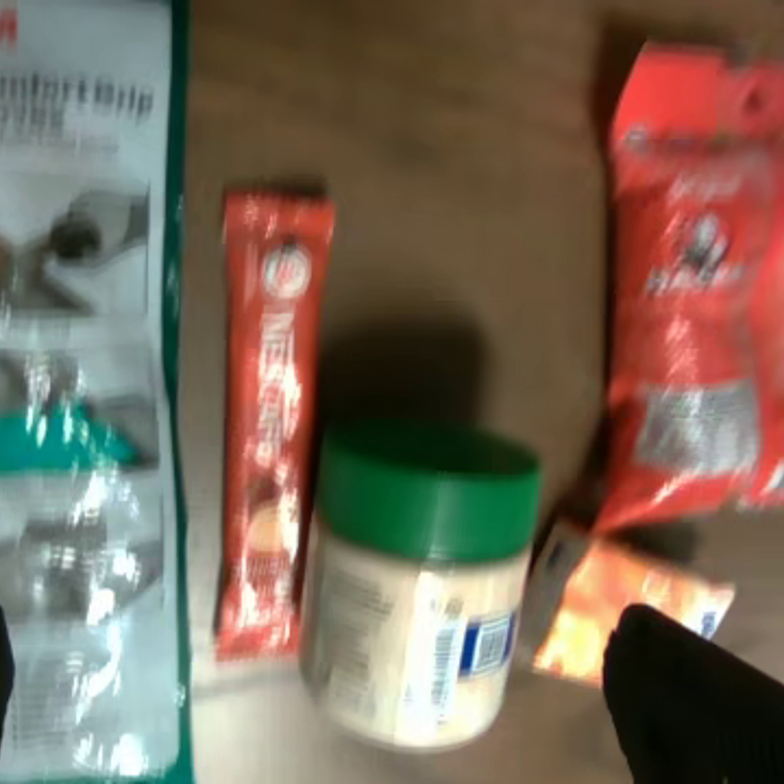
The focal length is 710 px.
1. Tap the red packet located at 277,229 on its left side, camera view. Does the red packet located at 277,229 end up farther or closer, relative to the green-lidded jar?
closer
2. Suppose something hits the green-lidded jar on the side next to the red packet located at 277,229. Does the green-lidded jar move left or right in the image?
right
